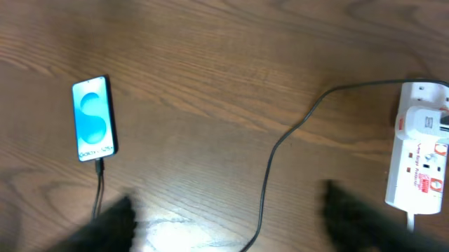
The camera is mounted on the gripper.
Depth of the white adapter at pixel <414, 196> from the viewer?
Maybe 32.6 cm.
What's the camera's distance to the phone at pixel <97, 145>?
The phone at pixel <97, 145> sits about 41.9 cm away.
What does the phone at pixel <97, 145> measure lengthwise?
It comes to about 15.6 cm.
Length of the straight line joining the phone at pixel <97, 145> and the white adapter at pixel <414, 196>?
Roughly 52.1 cm in a straight line.
